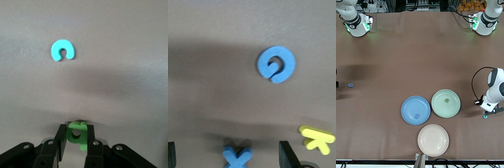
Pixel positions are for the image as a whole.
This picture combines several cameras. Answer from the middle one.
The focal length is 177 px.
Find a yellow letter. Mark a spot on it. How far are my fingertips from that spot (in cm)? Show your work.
Where the fingertips would meet: pixel (227, 144), depth: about 16.4 cm
Yellow letter: pixel (316, 139), depth: about 16.6 cm
Forward = object depth - fingertip depth = 16.6 - 16.4 = 0.2 cm
Right of the fingertips: about 8.4 cm
Down from the fingertips: about -0.3 cm
Distance = sqrt(forward^2 + right^2 + down^2) = sqrt(0.2^2 + 8.4^2 + (-0.3)^2) = 8.4 cm
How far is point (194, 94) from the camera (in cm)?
16.5
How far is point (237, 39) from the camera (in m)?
0.15
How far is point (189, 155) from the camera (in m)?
0.18
